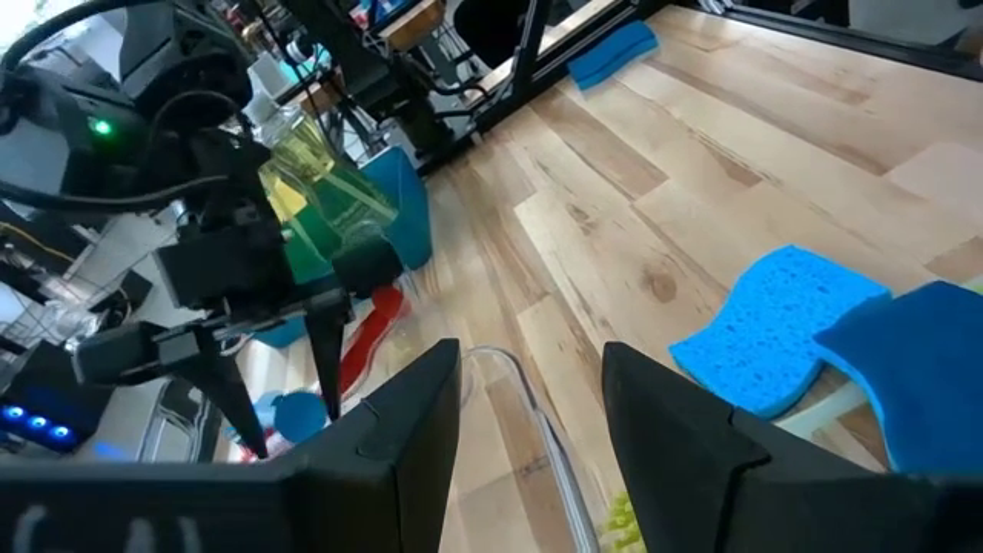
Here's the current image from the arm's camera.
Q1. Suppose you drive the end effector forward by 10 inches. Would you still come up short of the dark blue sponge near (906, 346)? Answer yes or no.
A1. no

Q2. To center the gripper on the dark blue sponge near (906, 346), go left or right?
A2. right

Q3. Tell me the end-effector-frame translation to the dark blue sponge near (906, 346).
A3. 7.1 inches right, then 2.0 inches down, then 4.3 inches forward

